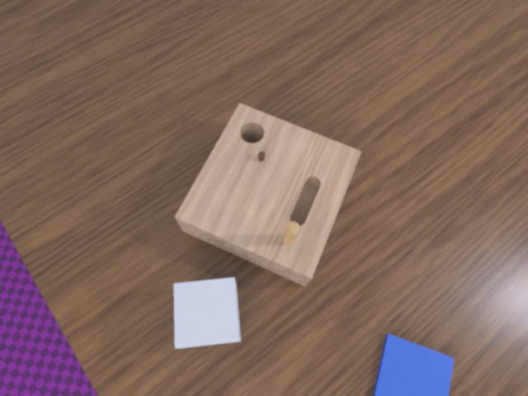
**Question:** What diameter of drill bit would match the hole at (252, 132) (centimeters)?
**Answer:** 2.5 cm.

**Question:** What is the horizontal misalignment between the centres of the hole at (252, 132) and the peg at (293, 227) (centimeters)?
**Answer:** 11.9 cm.

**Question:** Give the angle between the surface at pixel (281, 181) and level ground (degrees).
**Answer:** 0 deg.

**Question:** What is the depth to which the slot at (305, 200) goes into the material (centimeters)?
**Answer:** 1.8 cm.

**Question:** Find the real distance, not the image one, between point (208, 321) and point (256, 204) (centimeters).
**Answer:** 11.4 cm.

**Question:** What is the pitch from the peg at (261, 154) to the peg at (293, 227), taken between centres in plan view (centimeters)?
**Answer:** 8.8 cm.

